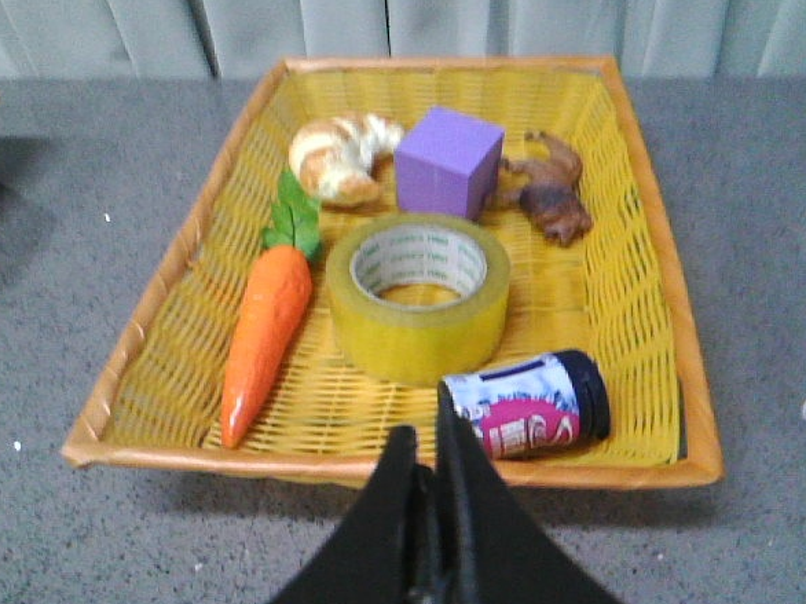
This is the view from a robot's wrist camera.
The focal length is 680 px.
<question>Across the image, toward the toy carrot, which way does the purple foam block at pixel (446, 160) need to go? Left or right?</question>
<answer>left</answer>
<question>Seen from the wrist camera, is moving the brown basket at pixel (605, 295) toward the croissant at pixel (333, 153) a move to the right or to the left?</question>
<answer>left</answer>
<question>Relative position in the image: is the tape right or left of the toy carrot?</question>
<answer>right</answer>
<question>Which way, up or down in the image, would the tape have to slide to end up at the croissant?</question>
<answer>up</answer>
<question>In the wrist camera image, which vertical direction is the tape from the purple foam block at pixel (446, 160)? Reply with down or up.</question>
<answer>down</answer>
